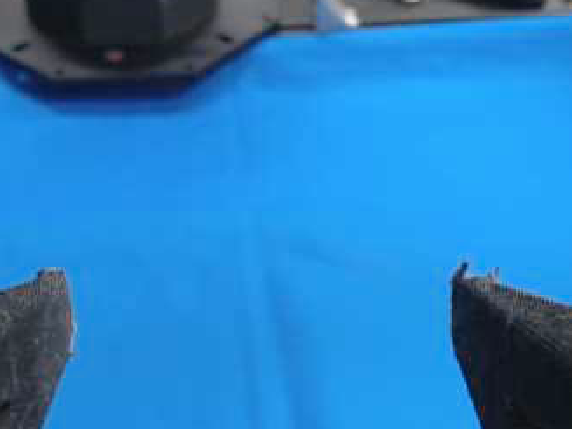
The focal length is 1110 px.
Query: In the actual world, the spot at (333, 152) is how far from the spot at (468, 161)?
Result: 77 mm
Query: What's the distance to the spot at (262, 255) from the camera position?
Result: 577 mm
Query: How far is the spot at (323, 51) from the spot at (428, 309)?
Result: 233 mm
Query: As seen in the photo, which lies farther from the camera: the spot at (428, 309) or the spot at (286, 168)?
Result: the spot at (286, 168)
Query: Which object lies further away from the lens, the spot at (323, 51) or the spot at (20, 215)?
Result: the spot at (323, 51)
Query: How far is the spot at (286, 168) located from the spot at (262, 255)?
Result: 77 mm
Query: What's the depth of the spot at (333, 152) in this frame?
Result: 649 mm
